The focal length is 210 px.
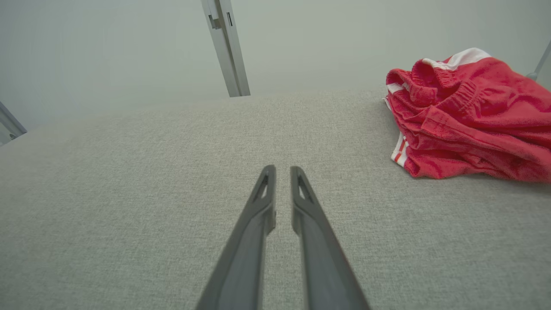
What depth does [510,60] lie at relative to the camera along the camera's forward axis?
0.619 metres

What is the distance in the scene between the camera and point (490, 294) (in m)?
0.129

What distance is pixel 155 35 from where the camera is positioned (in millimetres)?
638

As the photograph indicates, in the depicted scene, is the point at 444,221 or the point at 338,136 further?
the point at 338,136

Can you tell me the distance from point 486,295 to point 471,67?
0.239 metres

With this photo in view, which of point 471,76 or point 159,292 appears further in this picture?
point 471,76

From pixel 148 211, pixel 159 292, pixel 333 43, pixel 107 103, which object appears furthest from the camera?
pixel 107 103

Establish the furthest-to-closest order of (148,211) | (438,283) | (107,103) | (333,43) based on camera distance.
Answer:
(107,103) > (333,43) > (148,211) > (438,283)

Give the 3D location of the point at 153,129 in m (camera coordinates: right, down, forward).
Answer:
(-0.204, -0.041, 0.354)

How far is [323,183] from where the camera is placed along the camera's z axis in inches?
8.36

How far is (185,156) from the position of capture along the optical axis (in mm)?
274

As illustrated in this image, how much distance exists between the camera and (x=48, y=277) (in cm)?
17.9

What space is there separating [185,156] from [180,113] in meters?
0.160

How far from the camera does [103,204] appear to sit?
0.232 metres

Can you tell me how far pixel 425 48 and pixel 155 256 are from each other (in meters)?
0.811

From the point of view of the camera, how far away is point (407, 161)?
0.209 m

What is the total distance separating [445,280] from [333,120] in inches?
8.31

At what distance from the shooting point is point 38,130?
0.464 meters

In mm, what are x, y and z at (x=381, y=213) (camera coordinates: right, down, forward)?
(90, 51, 181)

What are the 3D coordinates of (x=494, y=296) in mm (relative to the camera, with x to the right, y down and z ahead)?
(141, 92, 128)

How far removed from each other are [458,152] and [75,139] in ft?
1.843

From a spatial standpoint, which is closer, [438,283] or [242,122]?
[438,283]

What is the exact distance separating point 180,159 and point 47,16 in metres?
0.797
